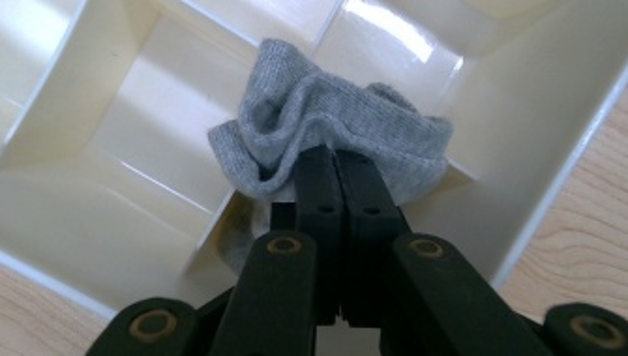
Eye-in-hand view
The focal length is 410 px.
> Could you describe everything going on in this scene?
A black gripper reaches in from the bottom of the picture, with its fingers pressed against a bunched-up grey knitted cloth that looks like a sock. The cloth sits in a glossy cream-coloured tray divided into compartments. The tray rests on a light wood-grain surface.
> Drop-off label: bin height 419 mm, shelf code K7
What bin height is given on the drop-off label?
The bin height given is 419 mm.
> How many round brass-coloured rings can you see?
There are four round brass-coloured rings.
> Quick one: depth of the grey sock at (x=332, y=120)?
about 10 cm
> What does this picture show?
It shows a black gripper at a piece of grey knitted fabric in a cream divided tray on a wood-grain surface.
